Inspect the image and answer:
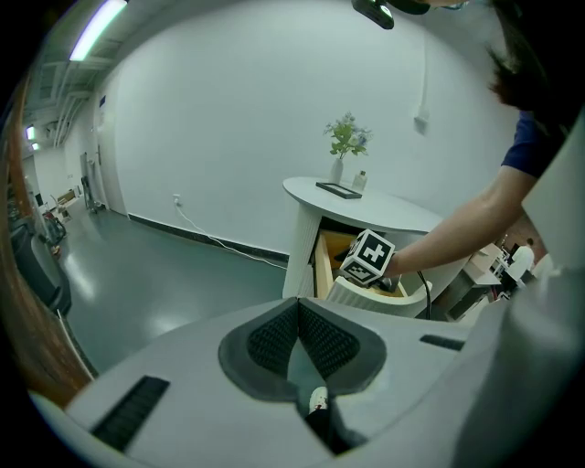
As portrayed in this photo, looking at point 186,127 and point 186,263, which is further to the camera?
point 186,263

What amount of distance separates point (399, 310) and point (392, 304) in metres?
0.03

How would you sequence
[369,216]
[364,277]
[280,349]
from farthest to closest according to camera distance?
[369,216], [364,277], [280,349]

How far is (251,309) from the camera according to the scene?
85mm

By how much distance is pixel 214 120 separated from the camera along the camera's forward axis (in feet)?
2.25

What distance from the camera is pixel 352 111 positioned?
0.60m

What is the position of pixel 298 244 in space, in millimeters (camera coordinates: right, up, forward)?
(20, -53, 582)

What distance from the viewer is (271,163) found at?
2.658 ft

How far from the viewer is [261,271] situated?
42.32 inches

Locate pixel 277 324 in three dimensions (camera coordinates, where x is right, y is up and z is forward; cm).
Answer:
(-1.0, -5.9, 7.8)

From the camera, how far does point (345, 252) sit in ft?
1.26

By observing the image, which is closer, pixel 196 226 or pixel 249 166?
pixel 249 166

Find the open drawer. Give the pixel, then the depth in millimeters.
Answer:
(327, 261), 360 millimeters

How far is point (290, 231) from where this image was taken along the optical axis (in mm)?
1048

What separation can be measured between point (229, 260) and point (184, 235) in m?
0.62

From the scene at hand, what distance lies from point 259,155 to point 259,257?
813mm

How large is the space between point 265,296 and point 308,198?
793 mm

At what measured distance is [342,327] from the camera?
0.208 ft
